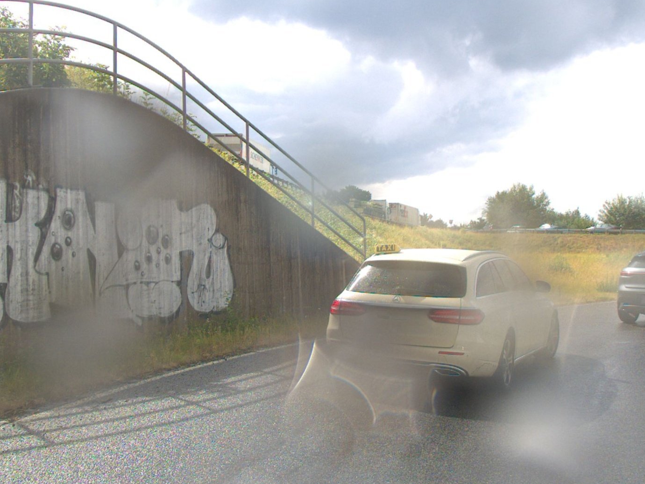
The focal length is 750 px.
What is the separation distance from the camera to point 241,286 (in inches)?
566

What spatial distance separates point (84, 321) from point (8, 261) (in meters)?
1.62

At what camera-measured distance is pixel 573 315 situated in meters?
17.0

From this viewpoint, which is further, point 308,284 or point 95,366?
point 308,284

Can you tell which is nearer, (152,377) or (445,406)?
(445,406)

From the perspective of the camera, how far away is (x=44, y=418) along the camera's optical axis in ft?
20.6

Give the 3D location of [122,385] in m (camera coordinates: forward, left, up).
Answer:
(8.03, 2.16, -1.48)

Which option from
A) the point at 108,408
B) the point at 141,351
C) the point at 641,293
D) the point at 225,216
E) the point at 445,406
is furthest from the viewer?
the point at 641,293

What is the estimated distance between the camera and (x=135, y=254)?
12006 mm

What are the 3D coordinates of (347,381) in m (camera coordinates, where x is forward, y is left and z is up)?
(8.25, -0.27, -1.45)

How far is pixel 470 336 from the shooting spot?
286 inches

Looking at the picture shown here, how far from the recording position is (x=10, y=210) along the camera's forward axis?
378 inches

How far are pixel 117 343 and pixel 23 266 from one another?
2097mm

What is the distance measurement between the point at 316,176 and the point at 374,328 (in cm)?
953

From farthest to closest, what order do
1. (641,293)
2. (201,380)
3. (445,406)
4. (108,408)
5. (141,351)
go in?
(641,293), (141,351), (201,380), (445,406), (108,408)

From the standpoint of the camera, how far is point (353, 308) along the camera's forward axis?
773 centimetres

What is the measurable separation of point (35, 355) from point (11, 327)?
0.55 meters

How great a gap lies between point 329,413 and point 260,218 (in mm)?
8055

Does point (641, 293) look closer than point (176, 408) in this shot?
No

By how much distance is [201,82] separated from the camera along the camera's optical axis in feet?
45.9

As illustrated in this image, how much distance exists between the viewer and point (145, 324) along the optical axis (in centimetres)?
1206

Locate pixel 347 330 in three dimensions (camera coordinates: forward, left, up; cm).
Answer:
(778, -26, -87)

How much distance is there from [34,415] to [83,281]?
452cm
